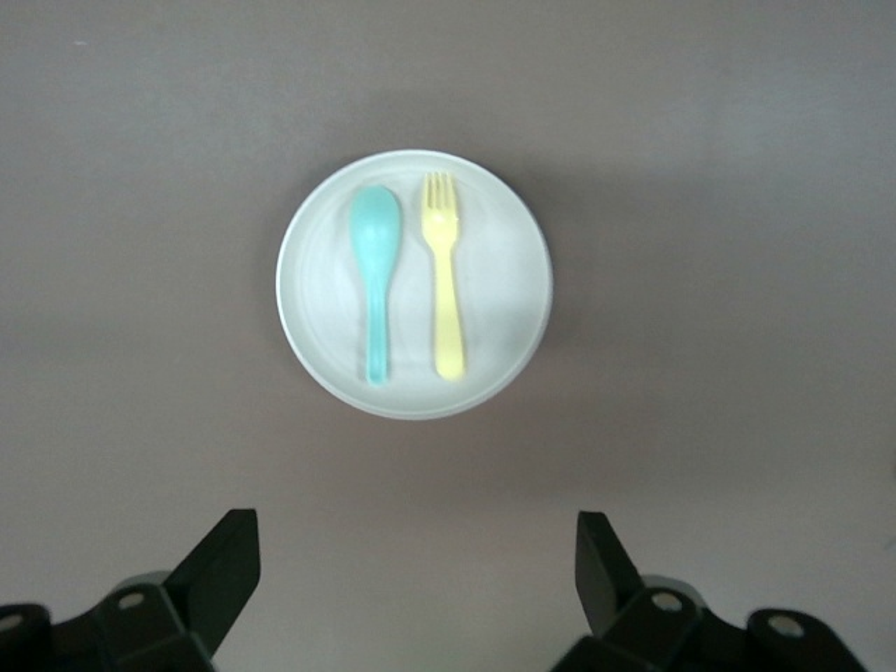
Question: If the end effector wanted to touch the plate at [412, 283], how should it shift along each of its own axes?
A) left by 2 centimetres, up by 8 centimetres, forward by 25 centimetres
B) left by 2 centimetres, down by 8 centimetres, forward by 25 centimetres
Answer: A) left by 2 centimetres, up by 8 centimetres, forward by 25 centimetres

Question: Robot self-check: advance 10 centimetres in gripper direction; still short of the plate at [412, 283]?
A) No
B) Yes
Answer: B) Yes

